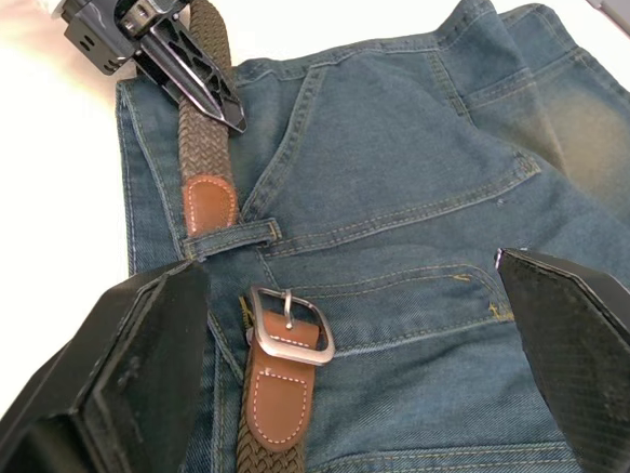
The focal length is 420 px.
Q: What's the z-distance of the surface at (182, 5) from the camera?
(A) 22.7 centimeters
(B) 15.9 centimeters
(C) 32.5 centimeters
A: A
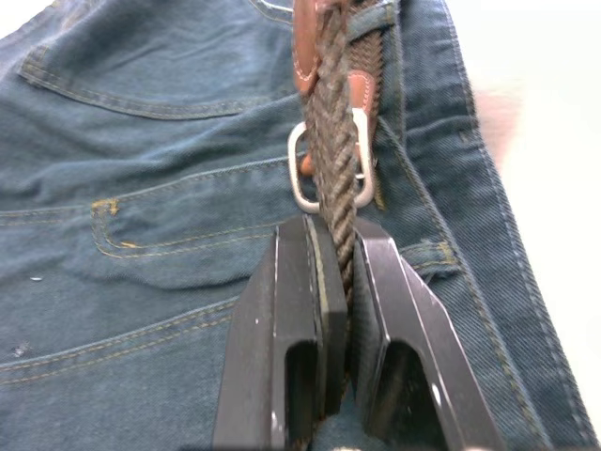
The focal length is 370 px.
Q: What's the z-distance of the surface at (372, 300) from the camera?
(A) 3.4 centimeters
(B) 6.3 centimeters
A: B
